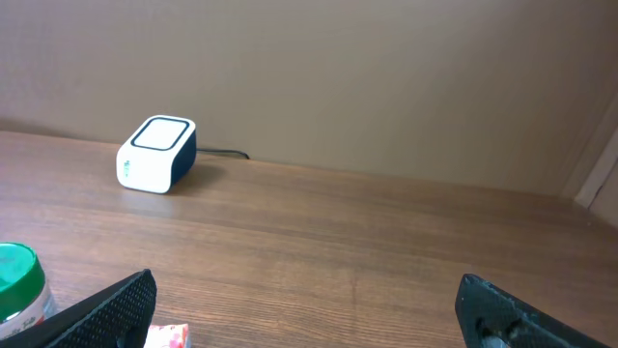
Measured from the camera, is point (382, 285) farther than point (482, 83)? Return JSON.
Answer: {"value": false}
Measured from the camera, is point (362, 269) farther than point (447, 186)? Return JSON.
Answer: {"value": false}
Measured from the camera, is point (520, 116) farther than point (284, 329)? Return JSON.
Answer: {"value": true}
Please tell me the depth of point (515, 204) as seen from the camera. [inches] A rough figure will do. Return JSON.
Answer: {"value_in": 23}
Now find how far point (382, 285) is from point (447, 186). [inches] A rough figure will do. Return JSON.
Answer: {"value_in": 14}
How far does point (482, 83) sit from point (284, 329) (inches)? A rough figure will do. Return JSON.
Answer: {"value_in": 21}
